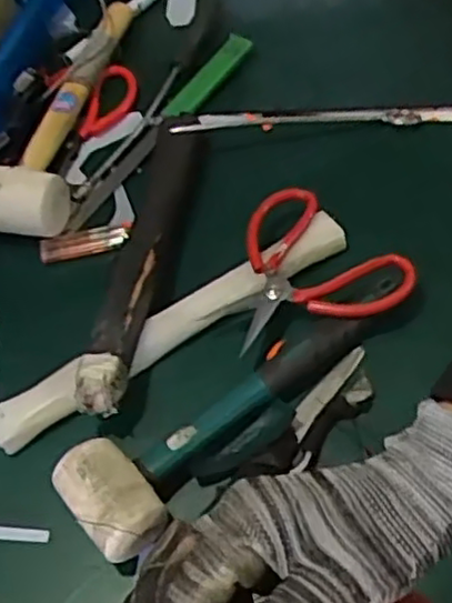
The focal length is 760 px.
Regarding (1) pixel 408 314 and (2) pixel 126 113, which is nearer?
(1) pixel 408 314

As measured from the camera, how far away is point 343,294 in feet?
1.842

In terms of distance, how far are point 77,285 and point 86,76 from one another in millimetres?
214

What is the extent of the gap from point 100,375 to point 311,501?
0.824 ft

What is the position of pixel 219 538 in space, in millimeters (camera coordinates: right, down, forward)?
(-2, 88, 281)

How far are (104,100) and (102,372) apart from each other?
327 millimetres

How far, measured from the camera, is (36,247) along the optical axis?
629 mm

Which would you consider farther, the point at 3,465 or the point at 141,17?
the point at 141,17

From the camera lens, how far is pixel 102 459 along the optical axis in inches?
18.70

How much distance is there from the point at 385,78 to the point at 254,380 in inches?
17.46

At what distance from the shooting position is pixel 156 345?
56.0cm

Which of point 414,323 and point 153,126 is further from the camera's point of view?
point 153,126

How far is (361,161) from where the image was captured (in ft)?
2.195

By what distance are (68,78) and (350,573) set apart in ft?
1.883

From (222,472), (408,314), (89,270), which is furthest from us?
(89,270)

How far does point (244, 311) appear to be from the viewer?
0.560m

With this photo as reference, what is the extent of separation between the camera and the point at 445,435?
0.950ft

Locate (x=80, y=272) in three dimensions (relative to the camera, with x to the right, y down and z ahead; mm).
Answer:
(-121, -24, 642)

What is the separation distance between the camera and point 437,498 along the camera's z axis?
0.930ft

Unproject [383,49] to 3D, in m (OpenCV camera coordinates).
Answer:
(0.164, -0.262, 0.793)

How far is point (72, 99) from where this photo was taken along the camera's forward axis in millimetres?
687

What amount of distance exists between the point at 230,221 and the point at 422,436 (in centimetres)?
40.2

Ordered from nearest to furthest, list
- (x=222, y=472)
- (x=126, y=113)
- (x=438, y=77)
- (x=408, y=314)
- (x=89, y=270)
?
(x=222, y=472) → (x=408, y=314) → (x=89, y=270) → (x=126, y=113) → (x=438, y=77)
